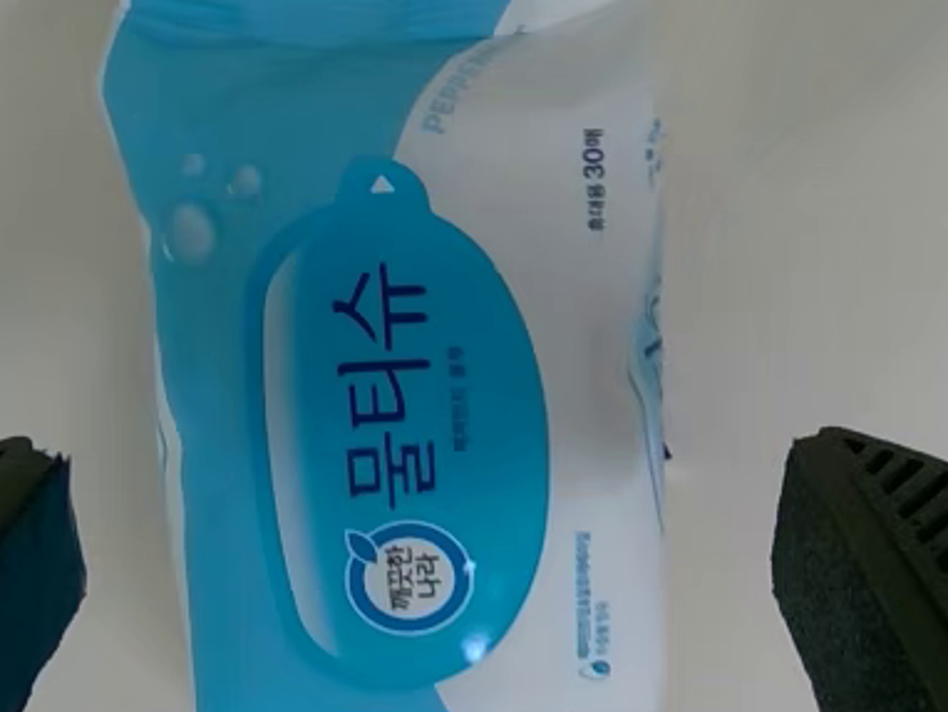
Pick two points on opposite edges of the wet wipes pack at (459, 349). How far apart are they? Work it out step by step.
Actual size ≈ 7.1 cm
Edges: (157, 360), (658, 343)
Size in the image = √((658 − 157)² + (360 − 343)²) = 501 px
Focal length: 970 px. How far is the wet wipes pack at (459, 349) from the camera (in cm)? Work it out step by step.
Depth = focal length × actual size / size in the image = 970 × 7.1 / 501 = 13.7 cm
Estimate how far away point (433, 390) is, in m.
0.132
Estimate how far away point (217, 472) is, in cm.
14.1
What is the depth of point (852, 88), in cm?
17.7
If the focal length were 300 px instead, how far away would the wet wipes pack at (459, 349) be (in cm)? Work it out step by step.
Depth = focal length × actual size / size in the image = 300 × 7.1 / 501 = 4.3 cm
